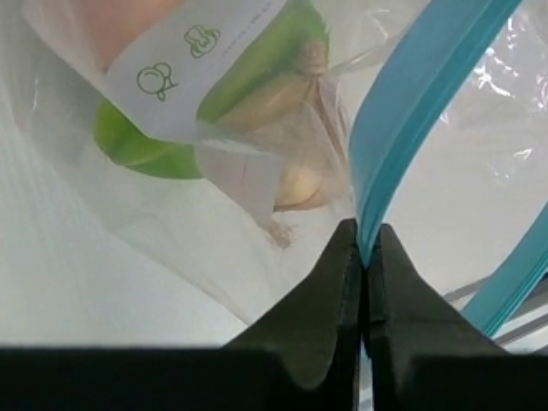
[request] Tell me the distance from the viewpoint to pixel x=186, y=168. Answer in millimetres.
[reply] 264 mm.
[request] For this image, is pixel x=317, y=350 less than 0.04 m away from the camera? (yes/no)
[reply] No.
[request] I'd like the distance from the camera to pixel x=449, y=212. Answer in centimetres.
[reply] 36.4 cm.
